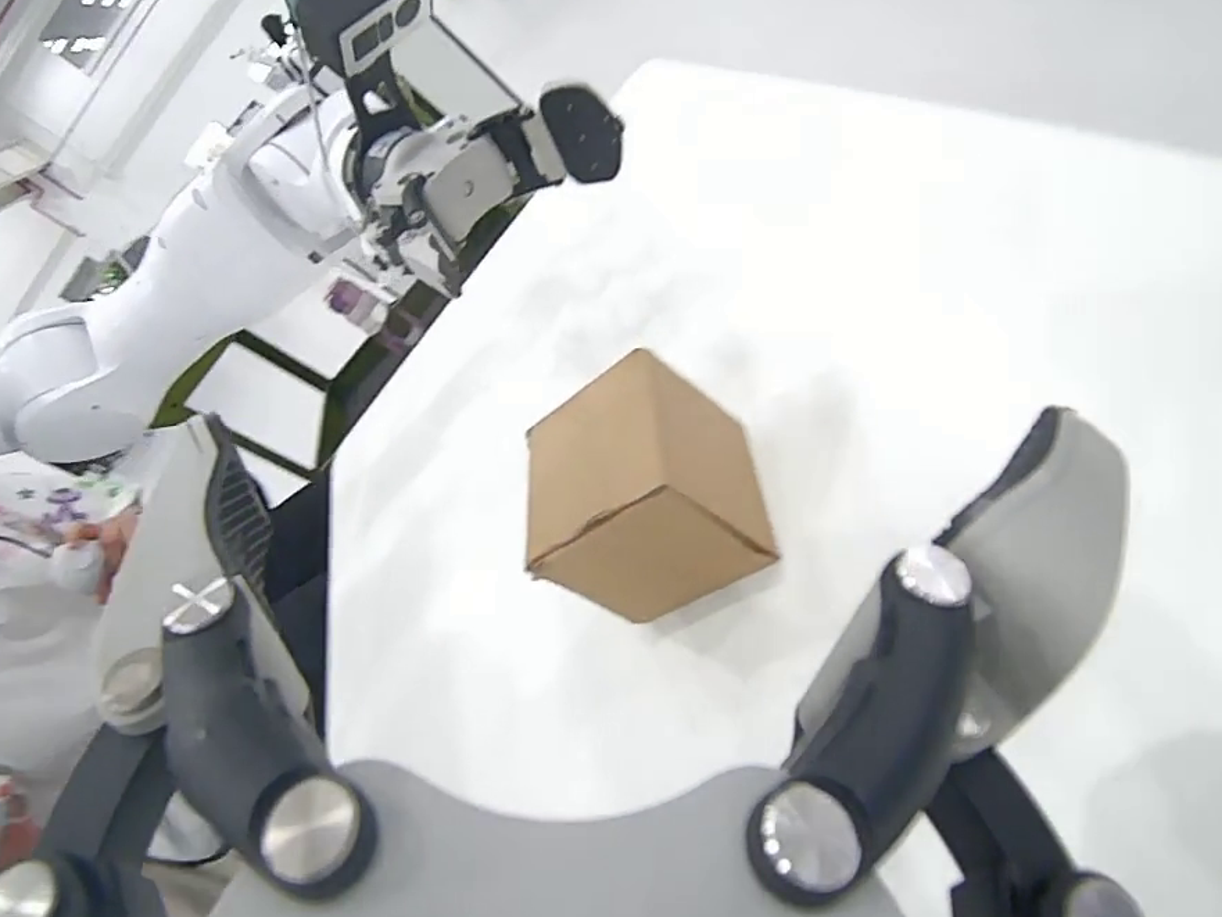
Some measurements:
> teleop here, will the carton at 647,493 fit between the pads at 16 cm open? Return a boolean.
True
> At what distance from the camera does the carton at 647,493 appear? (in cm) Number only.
25.8
